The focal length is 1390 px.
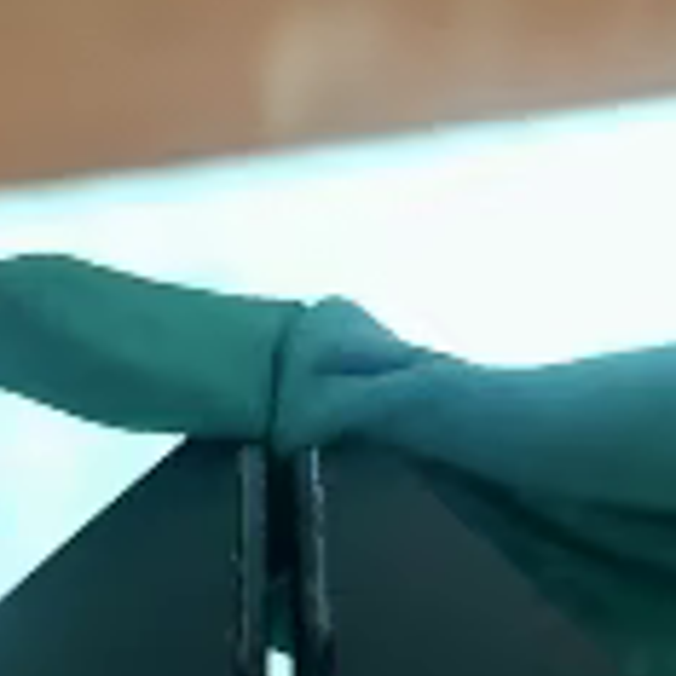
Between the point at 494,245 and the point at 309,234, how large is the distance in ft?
0.39

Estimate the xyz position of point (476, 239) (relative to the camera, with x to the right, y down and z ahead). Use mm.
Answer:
(89, -63, 895)

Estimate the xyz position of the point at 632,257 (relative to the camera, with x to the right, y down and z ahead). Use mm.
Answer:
(189, -52, 898)

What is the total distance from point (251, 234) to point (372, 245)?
7.7cm

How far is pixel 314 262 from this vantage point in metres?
0.87

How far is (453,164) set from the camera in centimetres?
93.6

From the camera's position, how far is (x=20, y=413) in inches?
30.49

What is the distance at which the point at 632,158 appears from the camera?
0.95 meters

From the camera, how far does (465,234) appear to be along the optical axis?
2.943 feet

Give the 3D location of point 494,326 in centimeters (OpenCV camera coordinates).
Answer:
(9.5, -0.7, 85.2)

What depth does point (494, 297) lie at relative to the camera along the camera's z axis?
34.13 inches

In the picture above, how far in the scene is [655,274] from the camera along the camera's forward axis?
0.89m

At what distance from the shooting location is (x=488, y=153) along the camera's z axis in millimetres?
945

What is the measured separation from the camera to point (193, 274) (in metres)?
0.85
